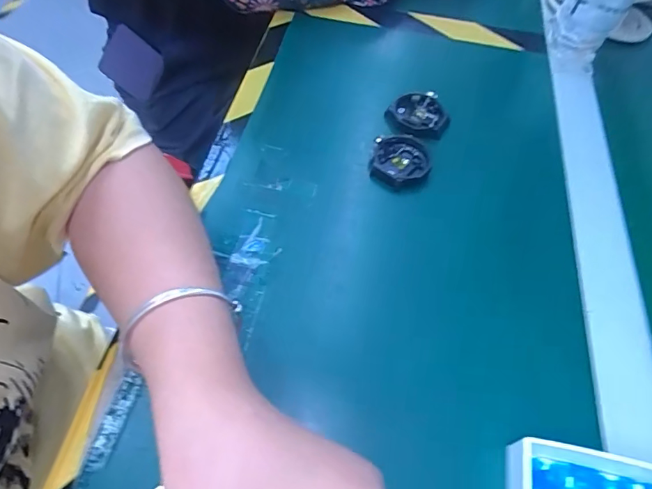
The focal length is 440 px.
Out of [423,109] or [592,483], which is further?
[423,109]

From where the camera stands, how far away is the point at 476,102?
56.6 centimetres

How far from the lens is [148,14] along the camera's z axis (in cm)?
58.3

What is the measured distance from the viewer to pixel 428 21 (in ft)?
1.644

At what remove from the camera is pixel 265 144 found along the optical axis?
1.267 ft

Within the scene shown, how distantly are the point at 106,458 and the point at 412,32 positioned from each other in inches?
19.32

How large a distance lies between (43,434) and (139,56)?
0.524 m

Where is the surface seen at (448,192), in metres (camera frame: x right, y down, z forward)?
(0.202, -0.086, 0.735)

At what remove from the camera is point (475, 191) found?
2.348 ft

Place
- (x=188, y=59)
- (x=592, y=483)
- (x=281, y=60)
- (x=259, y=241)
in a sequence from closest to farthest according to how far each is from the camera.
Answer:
(x=592, y=483) < (x=259, y=241) < (x=281, y=60) < (x=188, y=59)

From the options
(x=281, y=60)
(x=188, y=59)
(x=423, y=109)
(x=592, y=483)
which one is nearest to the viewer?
(x=592, y=483)

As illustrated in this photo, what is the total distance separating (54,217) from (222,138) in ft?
0.536

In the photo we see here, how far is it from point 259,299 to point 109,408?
109 millimetres

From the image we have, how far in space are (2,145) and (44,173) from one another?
0.080ft

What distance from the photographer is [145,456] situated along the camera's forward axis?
9.50 inches

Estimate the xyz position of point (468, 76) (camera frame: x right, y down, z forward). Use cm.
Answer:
(17.0, -20.0, 53.0)

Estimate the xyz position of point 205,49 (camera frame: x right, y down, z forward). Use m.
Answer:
(-0.155, -0.250, 0.572)

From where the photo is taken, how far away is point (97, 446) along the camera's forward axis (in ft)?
0.807

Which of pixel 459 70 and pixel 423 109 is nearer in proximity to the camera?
pixel 423 109

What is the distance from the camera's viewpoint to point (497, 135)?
2.005 feet

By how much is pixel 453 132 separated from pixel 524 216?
20.0 cm

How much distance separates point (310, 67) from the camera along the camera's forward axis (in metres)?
0.466
